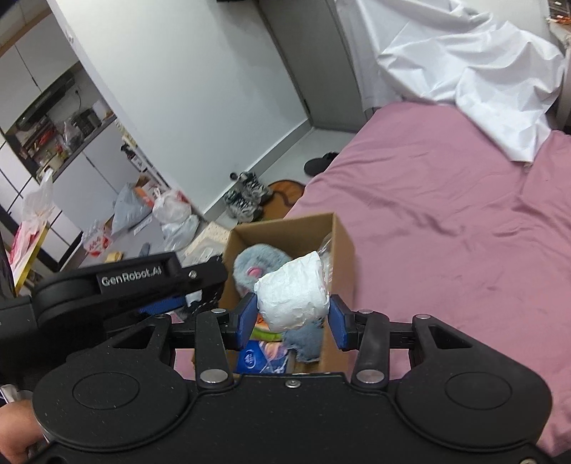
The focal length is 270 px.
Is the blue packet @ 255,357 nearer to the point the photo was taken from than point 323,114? Yes
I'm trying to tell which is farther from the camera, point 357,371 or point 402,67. Point 402,67
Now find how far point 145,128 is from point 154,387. 126.5 cm
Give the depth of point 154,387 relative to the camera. 4.7 cm
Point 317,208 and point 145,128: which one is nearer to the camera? Point 317,208
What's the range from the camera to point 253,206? 119.6 cm
